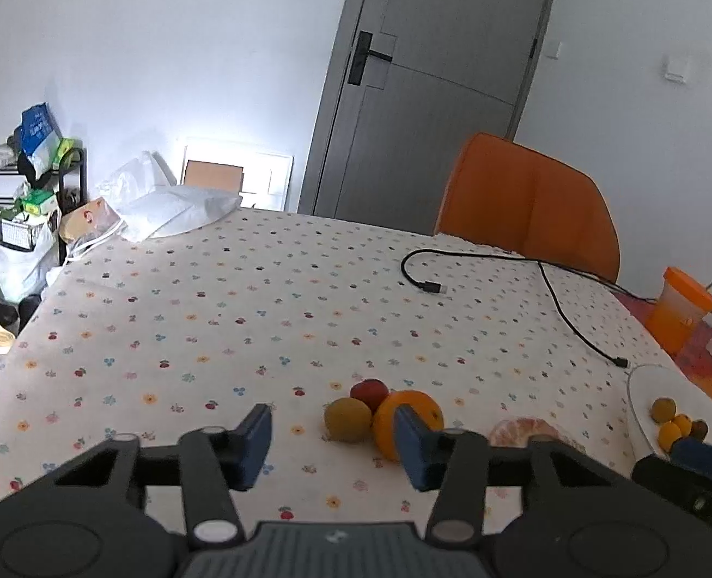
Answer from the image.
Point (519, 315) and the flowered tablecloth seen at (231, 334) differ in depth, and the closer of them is the flowered tablecloth seen at (231, 334).
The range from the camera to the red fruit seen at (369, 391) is 23.8 centimeters.
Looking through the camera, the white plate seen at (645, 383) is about 31.2 centimeters away.
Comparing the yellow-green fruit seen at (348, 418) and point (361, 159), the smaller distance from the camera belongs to the yellow-green fruit seen at (348, 418).
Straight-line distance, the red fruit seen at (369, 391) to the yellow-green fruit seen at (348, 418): 2.6 centimeters.
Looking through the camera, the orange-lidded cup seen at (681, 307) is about 45.3 centimeters away.
